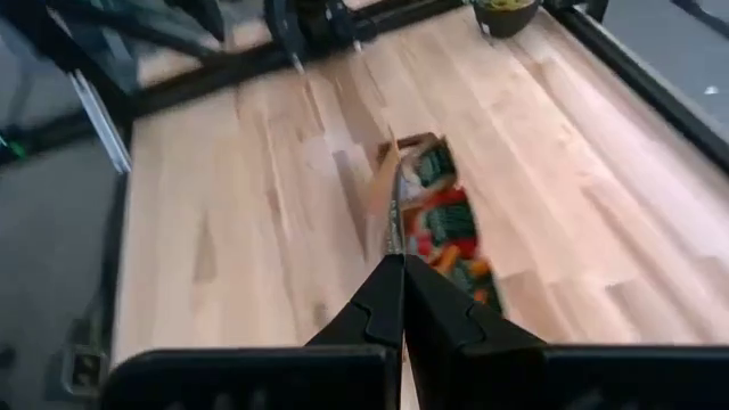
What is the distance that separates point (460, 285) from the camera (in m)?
0.334

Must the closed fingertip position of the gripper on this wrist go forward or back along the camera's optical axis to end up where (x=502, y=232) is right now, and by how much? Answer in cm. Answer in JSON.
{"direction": "forward", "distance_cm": 31.0}

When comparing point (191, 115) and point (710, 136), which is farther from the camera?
point (191, 115)

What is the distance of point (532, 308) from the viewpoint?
372 millimetres

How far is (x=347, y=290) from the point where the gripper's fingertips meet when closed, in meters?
0.320

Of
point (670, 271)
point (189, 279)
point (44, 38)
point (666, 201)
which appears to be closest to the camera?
point (670, 271)

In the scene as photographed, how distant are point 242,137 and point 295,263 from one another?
0.808 feet

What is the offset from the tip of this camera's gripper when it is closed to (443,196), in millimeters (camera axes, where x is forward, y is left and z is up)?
(271, -63, 28)

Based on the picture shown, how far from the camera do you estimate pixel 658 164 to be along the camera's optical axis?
1.396ft

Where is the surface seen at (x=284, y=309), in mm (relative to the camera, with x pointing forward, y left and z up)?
(419, 100, -118)

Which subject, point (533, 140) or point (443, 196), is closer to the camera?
point (443, 196)

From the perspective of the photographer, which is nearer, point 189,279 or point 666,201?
point 666,201

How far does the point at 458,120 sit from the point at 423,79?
0.336ft

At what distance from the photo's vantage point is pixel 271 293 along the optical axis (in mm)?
432

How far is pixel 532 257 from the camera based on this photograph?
39.8 cm

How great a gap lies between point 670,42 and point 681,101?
1.664 meters

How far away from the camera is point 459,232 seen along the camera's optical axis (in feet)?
1.177

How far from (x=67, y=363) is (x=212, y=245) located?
186 millimetres

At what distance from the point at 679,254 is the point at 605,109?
0.672ft

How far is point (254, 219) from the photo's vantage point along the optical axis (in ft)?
1.612

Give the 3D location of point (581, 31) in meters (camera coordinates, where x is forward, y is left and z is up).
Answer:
(0.547, -0.314, 0.261)

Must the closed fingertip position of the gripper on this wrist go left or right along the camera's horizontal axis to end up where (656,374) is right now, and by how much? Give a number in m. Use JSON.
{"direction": "right", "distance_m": 0.017}

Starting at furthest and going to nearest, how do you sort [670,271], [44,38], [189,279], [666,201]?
1. [44,38]
2. [189,279]
3. [666,201]
4. [670,271]

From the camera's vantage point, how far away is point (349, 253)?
44.1cm

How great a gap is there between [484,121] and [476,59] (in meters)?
0.127

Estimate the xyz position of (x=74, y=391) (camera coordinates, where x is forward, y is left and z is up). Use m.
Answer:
(0.370, 0.302, -0.189)

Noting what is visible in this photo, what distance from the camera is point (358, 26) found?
635 mm
